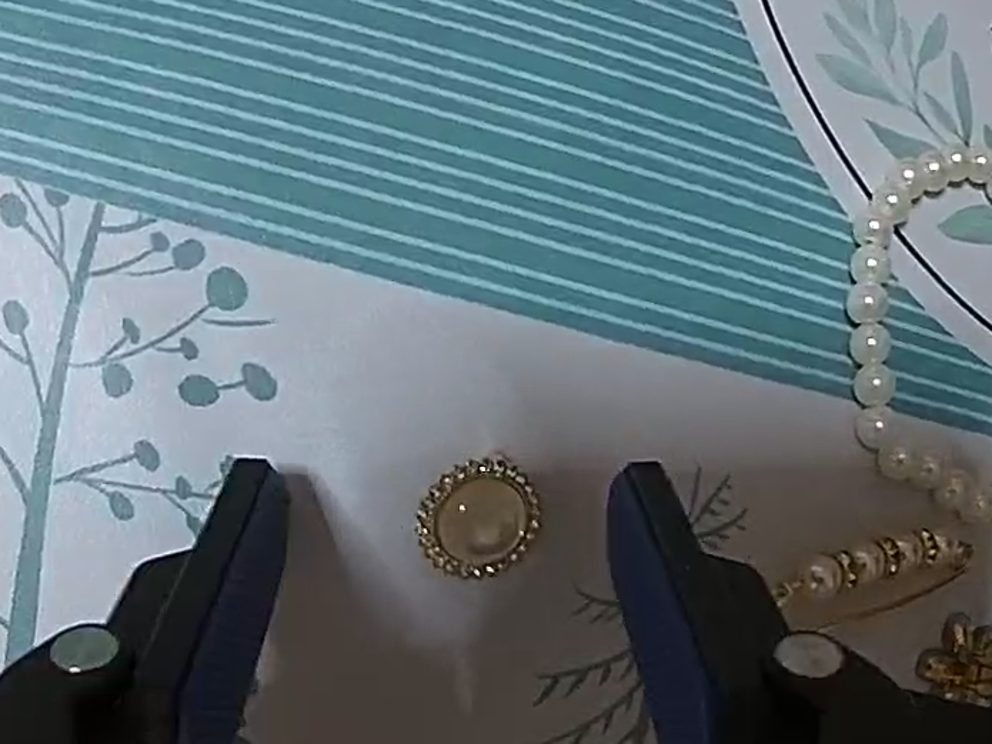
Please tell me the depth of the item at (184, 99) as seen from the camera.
13.7 centimetres.
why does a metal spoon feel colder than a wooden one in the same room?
metal conducts heat away from your hand faster than wood does, so it feels colder even at the same temperature.
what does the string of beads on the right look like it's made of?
pearls or pearl-like beads
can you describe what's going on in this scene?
two dark gripper jaws are open on either side of a round, gold-edged piece with a pearly centre. more pearly and gold-coloured jewellery sits off to the right. it's all lying on a pale surface printed with teal stripes and plant designs.
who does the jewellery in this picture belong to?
i can't tell who owns it from a photo.
